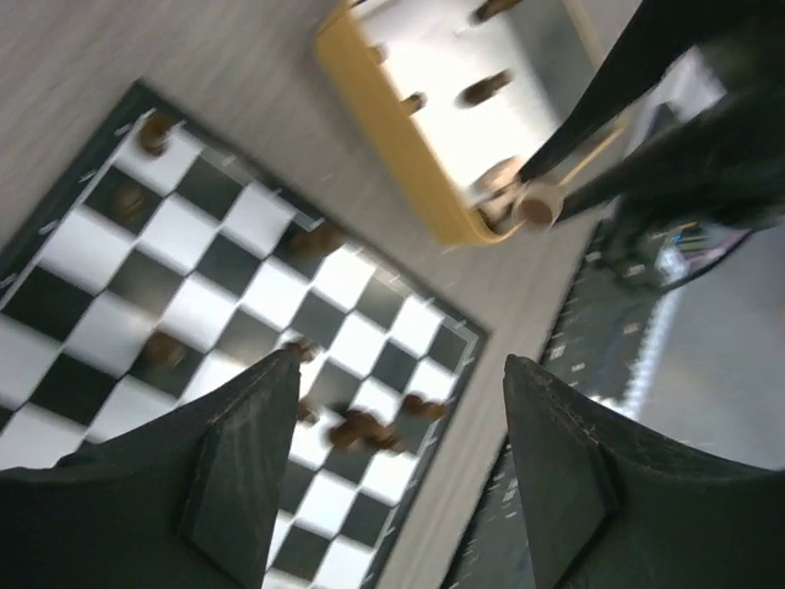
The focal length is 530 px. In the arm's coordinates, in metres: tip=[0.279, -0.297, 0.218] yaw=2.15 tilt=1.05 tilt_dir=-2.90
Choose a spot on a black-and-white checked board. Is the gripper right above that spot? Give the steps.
Black-and-white checked board: pixel (31, 385)
Going straight down, the gripper lands at: (243, 349)
Error right in the picture ≈ -0.102 m
Error up in the picture ≈ -0.017 m
Picture right, in the arm's axes = (cos(yaw), sin(yaw)) = (cos(2.15), sin(2.15)) = (-0.547, 0.837)
Picture up, in the arm's axes = (-sin(yaw), cos(yaw)) = (-0.837, -0.547)
Move = error right * picture right + error up * picture up = -0.102 * (-0.547, 0.837) + (-0.017) * (-0.837, -0.547) = (0.070, -0.076) m
Goal = tip + move = (0.279, -0.297) + (0.070, -0.076) = (0.349, -0.373) m
Length of the move = sqrt(0.070^2 + (-0.076)^2) = 0.103 m
Lined up (within 0.02 m)? 0.103 >= 0.02, so no
